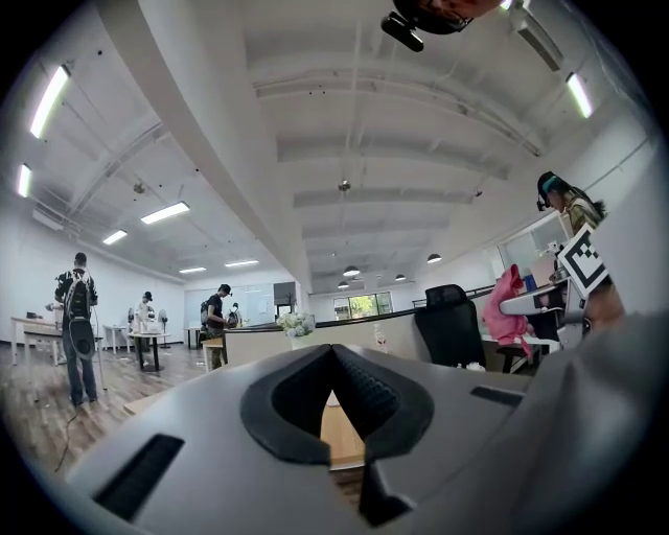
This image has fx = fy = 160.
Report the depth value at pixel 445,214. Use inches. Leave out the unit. 172.5
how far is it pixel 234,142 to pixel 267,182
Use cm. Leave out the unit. 88.3
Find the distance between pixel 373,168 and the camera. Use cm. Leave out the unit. 284.4
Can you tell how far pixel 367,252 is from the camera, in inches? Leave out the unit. 241.4
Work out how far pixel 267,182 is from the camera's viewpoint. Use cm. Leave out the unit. 189.7
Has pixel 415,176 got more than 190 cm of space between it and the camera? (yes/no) Yes.
